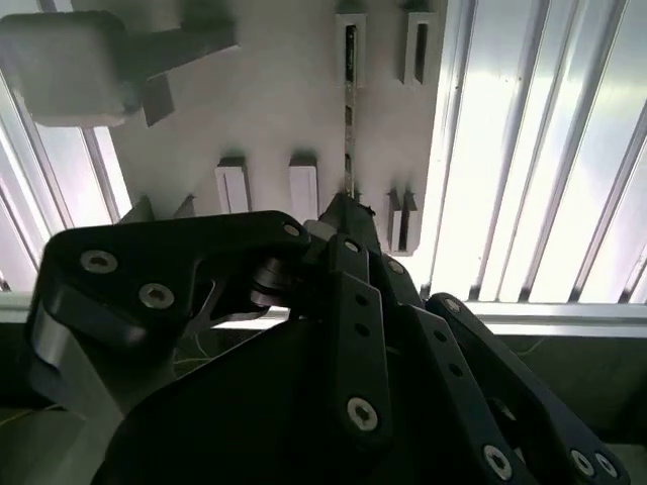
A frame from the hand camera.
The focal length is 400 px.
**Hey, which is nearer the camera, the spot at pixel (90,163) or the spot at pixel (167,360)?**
the spot at pixel (167,360)

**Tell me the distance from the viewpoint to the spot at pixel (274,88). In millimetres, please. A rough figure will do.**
239 millimetres

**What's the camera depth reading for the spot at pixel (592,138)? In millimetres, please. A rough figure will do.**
253 millimetres

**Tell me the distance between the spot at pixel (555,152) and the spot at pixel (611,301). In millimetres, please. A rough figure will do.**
148 millimetres

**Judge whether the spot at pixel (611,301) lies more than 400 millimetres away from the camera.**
no

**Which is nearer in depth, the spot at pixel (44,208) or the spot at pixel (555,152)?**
the spot at pixel (555,152)

